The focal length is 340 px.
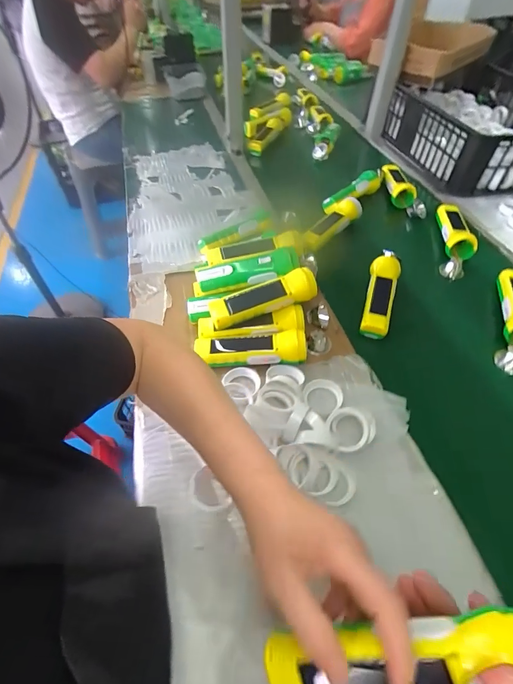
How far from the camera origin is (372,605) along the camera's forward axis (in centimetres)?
20.2

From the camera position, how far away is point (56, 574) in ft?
0.636

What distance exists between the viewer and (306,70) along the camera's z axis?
1568 mm

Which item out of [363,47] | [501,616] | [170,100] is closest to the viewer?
[501,616]

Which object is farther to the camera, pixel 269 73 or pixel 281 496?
pixel 269 73

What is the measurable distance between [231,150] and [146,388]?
0.873 metres

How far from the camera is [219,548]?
14.04 inches

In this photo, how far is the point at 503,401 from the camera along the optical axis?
1.663ft

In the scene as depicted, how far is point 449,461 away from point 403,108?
104.4cm

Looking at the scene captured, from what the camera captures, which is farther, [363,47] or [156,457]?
[363,47]

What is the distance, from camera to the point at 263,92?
1.512 m

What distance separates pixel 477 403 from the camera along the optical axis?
504mm

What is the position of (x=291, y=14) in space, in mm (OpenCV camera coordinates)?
(182, -1722, 1844)

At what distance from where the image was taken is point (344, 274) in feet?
3.425

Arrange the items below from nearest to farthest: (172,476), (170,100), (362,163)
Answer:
(172,476), (362,163), (170,100)

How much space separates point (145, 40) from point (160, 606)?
6.297 ft

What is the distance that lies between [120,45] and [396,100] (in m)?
1.116

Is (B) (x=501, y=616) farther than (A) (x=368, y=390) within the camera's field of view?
No

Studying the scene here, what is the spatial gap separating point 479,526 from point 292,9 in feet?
8.139

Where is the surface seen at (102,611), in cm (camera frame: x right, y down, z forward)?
(-9.6, 16.8, 20.7)

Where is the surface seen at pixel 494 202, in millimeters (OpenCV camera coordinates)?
(568, -332, 837)

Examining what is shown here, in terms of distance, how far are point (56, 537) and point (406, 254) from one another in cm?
81.1

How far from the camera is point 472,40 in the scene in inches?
41.75
